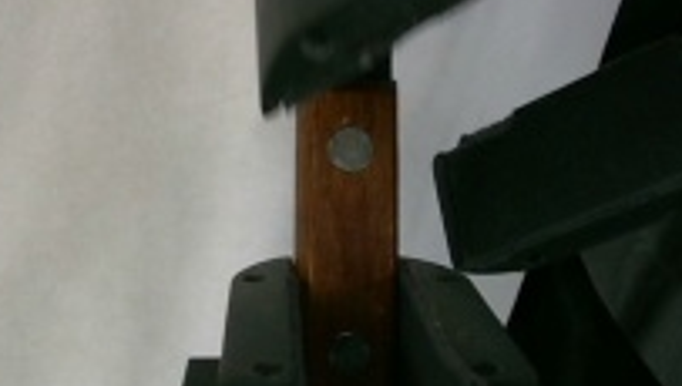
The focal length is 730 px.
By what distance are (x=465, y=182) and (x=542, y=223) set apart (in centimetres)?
1.5

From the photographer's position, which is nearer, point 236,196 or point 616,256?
point 236,196

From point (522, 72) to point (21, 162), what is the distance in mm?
118

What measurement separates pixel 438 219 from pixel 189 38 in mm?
71

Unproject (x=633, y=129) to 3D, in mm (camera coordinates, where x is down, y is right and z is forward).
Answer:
(-9, 43, 112)

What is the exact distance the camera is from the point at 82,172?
0.510 ft

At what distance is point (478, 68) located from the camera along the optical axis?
181mm

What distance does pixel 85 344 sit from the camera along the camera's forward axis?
15.4 centimetres

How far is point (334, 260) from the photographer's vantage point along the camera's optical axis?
0.286ft

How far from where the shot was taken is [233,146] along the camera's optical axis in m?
0.17

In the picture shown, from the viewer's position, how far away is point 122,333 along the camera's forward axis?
0.16 metres

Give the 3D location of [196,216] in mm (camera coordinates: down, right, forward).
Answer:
(5, -33, 162)

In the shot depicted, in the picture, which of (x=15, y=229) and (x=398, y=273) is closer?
(x=398, y=273)

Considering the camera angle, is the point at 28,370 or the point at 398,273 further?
the point at 28,370

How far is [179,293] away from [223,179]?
1.08 inches

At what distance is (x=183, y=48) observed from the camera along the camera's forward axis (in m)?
0.16

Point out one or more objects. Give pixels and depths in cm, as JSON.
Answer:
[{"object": "knife", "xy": [347, 223], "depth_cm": 8.7}]

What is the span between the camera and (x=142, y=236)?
0.16m
